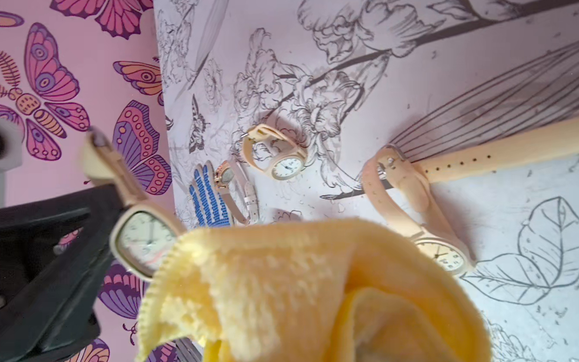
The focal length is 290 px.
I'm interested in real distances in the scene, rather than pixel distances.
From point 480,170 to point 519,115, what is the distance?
0.102 ft

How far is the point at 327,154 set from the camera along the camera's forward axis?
0.813 ft

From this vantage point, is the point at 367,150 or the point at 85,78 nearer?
the point at 367,150

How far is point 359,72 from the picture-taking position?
214 millimetres

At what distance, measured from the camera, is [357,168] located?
0.745 ft

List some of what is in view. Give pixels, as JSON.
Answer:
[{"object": "crumpled yellow cloth", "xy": [307, 311]}]

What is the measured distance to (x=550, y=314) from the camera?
0.490 ft

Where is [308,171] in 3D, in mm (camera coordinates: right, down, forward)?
(17, -8, 269)

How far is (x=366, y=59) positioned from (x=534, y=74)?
0.319 ft

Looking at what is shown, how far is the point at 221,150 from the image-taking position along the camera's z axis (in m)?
0.391

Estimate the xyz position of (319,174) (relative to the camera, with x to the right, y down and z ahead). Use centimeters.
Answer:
(2.6, -0.6, 25.8)

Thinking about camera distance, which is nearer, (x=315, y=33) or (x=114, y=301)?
(x=315, y=33)

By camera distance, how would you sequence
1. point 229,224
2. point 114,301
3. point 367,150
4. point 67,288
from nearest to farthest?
point 67,288 < point 367,150 < point 229,224 < point 114,301

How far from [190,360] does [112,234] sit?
590mm

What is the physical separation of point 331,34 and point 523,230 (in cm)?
17.5

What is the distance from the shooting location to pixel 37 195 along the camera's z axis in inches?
19.34

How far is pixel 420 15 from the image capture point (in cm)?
17.7

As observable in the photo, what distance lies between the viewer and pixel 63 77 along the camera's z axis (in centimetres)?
50.4
